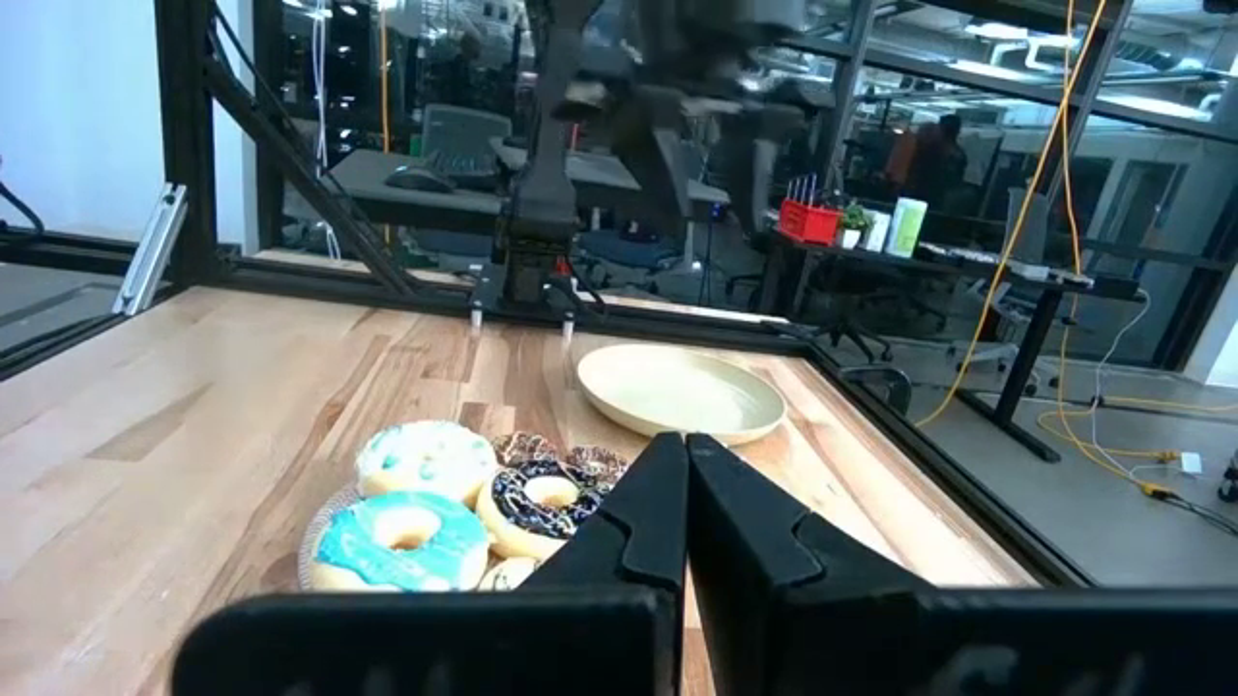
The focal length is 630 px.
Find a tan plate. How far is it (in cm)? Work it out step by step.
Position in the image: (660, 387)
Opposite edges: (579, 381), (785, 405)
Span in pixels = sqrt((785 - 579)^2 + (405 - 381)^2) = 207 px
Actual span ≈ 20.1 cm
Distance from the camera = focal length * actual span / span in pixels = 630 * 20.1 / 207 = 61.2 cm
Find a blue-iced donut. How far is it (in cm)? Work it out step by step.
Position in the image: (401, 542)
Opposite edges: (318, 542), (488, 542)
Span in pixels = 488 - 318 = 170 px
Actual span ≈ 8.0 cm
Distance from the camera = focal length * actual span / span in pixels = 630 * 8.0 / 170 = 29.6 cm
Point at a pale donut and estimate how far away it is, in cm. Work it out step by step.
Position in the image: (428, 455)
Opposite edges: (359, 454), (496, 467)
Span in pixels = sqrt((496 - 359)^2 + (467 - 454)^2) = 138 px
Actual span ≈ 8.0 cm
Distance from the camera = focal length * actual span / span in pixels = 630 * 8.0 / 138 = 36.5 cm
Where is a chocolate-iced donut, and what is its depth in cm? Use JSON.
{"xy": [538, 495], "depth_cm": 36.6}
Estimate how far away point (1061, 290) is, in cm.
274.4
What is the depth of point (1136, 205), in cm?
389.0
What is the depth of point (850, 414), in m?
0.66
